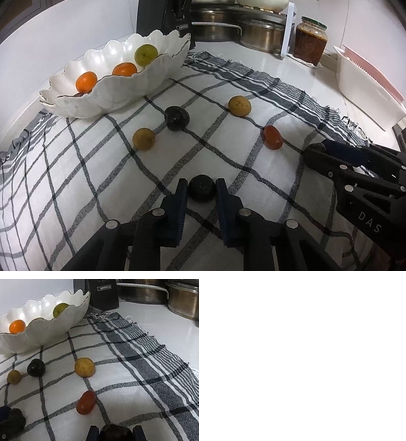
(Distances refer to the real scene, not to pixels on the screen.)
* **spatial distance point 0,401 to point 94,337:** 20.0 cm
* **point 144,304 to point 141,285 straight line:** 7.5 cm
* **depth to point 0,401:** 18.4 cm
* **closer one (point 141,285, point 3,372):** point 3,372
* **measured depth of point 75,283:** 43.0 cm
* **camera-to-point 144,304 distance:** 45.5 cm
